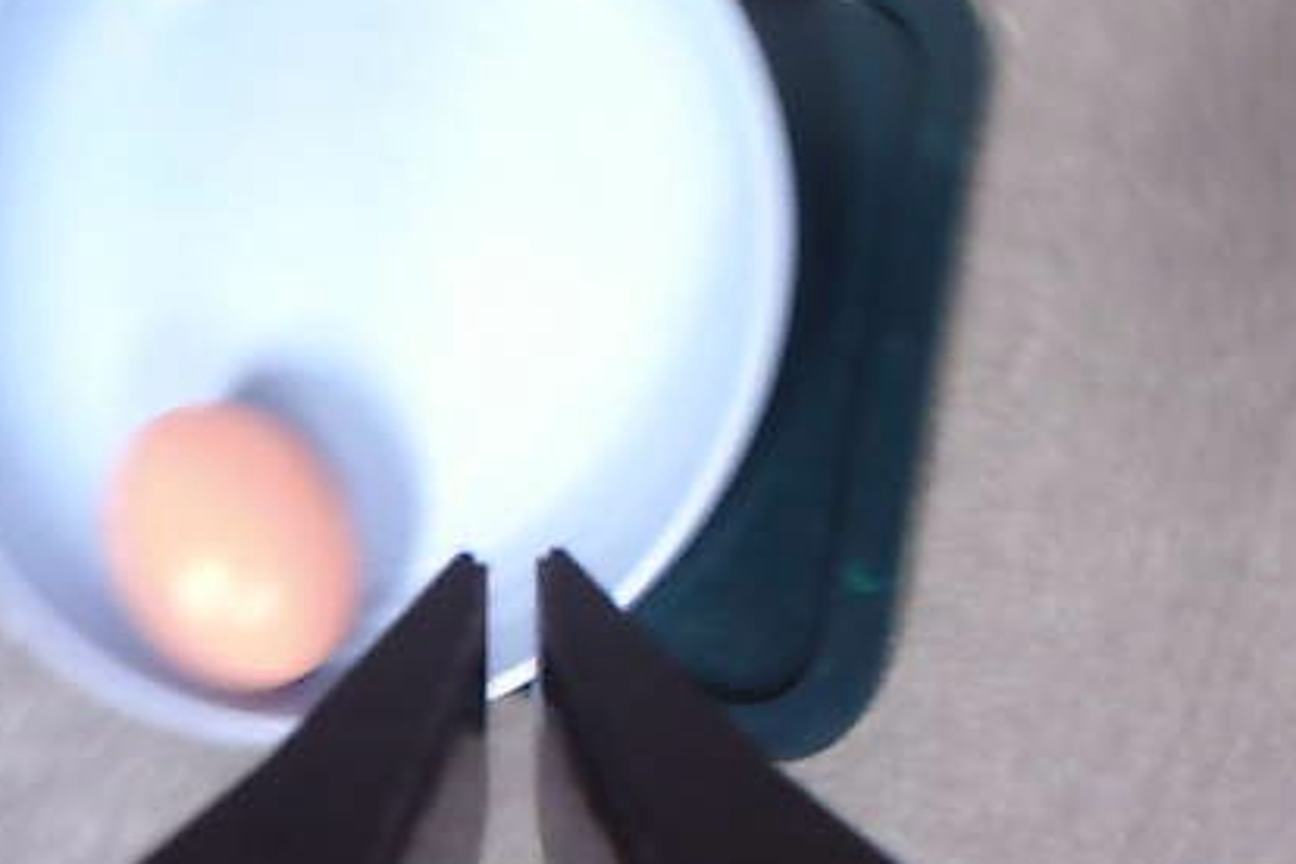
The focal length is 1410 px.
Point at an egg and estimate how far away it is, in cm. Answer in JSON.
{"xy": [233, 546], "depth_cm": 26.9}
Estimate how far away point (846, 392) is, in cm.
27.6
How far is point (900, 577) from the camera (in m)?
0.265
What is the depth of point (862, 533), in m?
0.267
